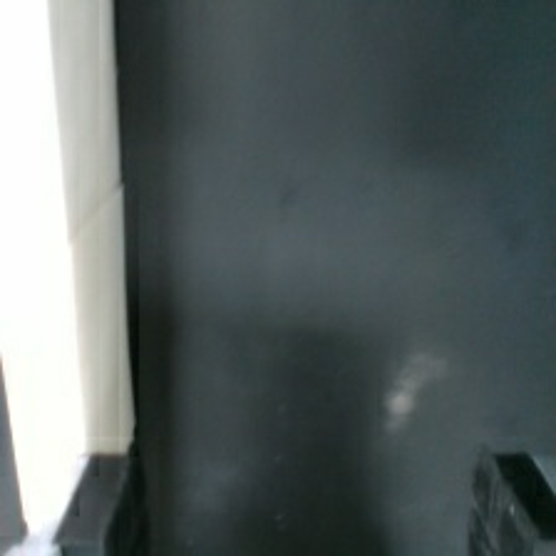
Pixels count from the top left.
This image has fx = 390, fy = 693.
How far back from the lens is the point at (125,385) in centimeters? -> 13.8 cm
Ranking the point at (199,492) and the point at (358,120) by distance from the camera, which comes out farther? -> The point at (199,492)
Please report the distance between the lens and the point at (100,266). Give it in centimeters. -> 11.6 cm
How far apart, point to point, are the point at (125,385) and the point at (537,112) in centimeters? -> 13.8 cm
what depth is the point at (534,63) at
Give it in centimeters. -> 10.6 cm
